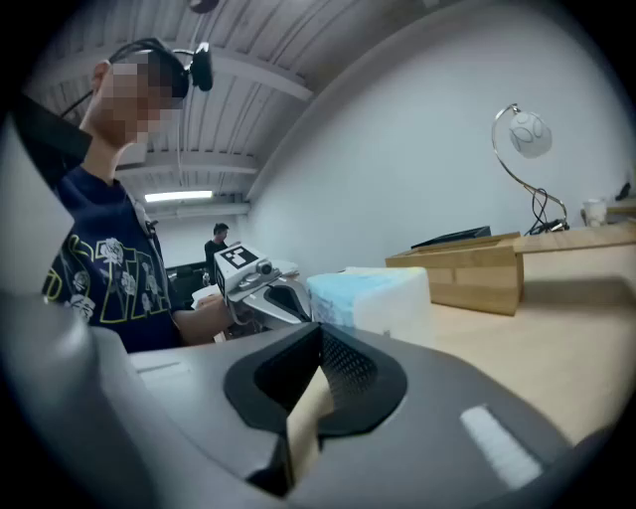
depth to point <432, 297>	0.21 metres.
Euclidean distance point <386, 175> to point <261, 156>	2.55 metres.
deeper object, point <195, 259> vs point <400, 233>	Point <195, 259>.
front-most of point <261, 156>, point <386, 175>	Point <386, 175>.
